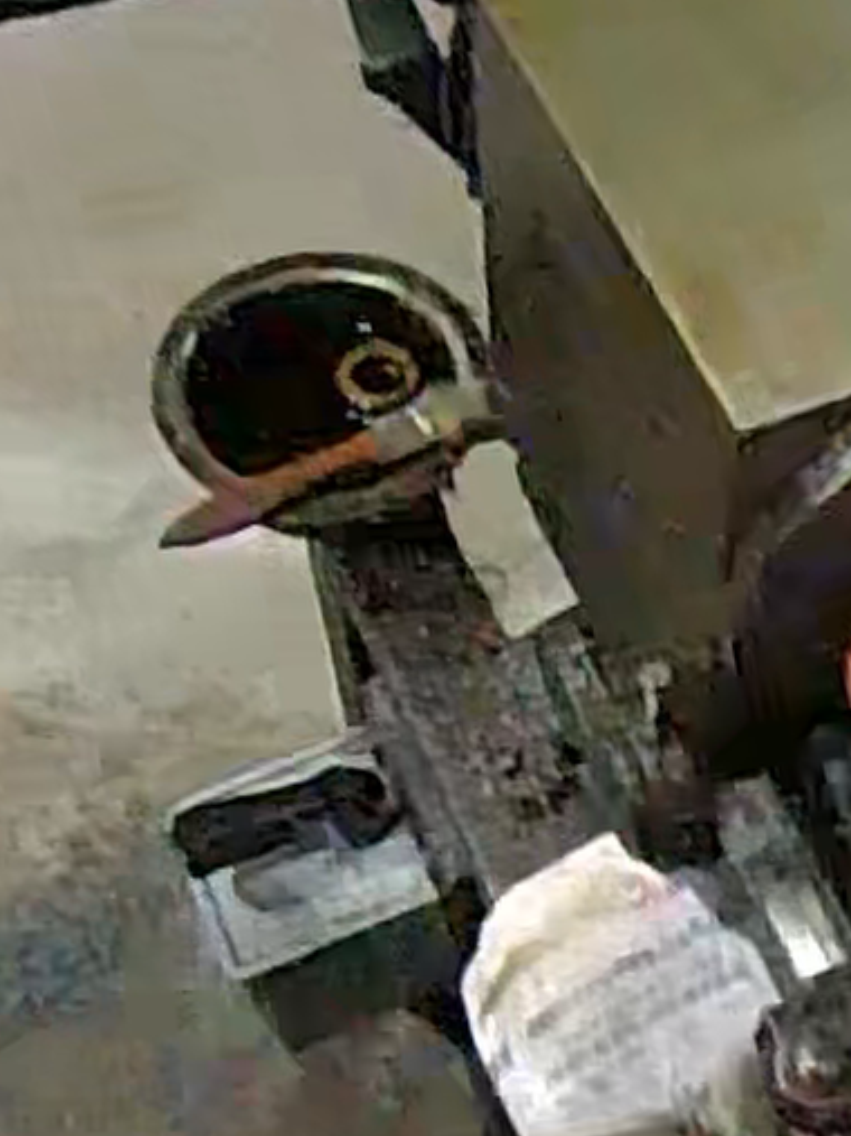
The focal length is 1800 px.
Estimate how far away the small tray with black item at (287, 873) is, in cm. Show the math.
Endpoints: (193, 900), (400, 808)
Actual size ≈ 9.3 cm
Apparent size = √((400 − 193)² + (900 − 808)²) = 227 px
Distance from the camera = focal length × actual size ÷ apparent size = 1800 × 9.3 ÷ 227 = 73.7 cm
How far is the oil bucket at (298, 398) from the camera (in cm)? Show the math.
Endpoints: (150, 379), (488, 379)
Actual size ≈ 14.0 cm
Apparent size = 488 − 150 = 338 px
Distance from the camera = focal length × actual size ÷ apparent size = 1800 × 14.0 ÷ 338 = 74.6 cm
